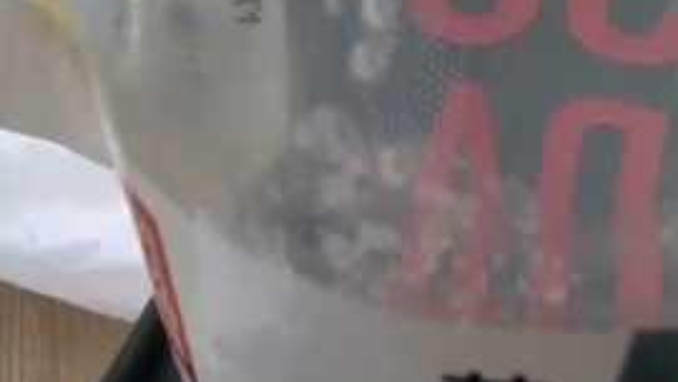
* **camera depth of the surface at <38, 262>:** 0.15 metres.
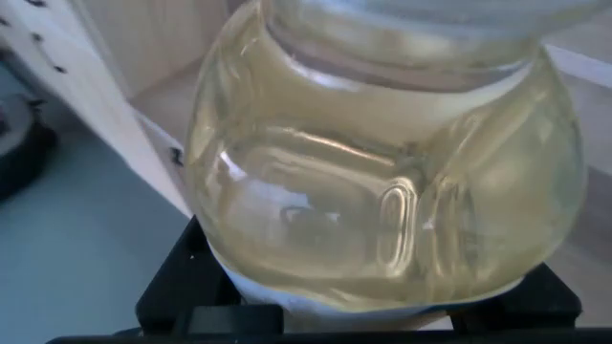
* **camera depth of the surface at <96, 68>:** 0.63 metres.
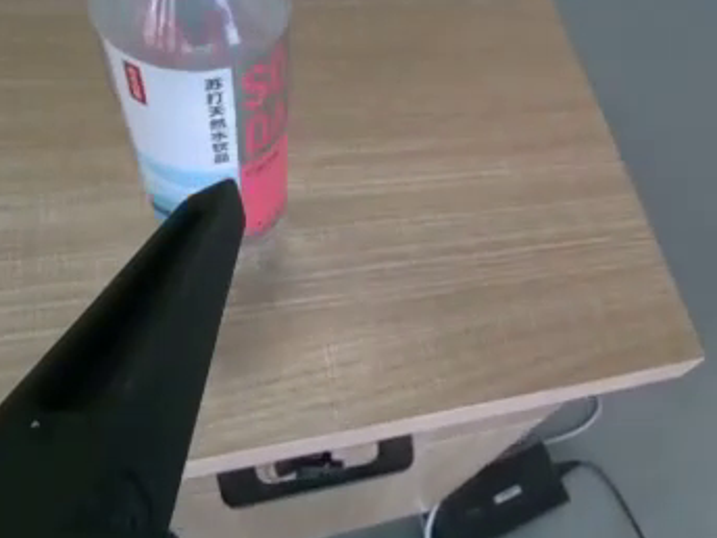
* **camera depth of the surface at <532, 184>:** 0.38 metres.
